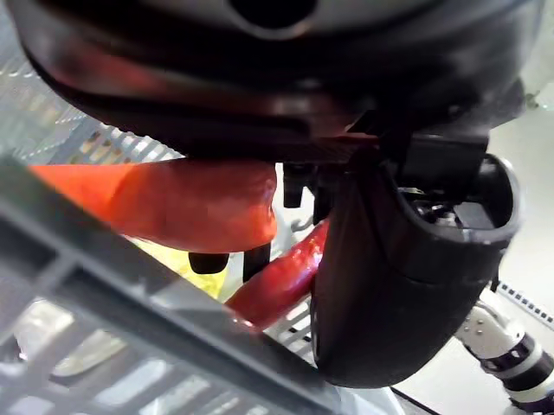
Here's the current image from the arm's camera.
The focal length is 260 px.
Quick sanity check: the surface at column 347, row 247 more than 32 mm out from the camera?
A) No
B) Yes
B) Yes
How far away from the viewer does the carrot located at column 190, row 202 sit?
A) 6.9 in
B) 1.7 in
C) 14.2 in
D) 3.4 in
D) 3.4 in
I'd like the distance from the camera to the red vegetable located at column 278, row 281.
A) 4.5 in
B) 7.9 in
A) 4.5 in
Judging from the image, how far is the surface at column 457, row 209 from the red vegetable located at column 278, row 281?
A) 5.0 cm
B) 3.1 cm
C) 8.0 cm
C) 8.0 cm
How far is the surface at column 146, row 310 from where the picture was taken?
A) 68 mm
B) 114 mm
A) 68 mm
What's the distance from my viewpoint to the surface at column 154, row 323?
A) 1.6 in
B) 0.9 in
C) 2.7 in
C) 2.7 in
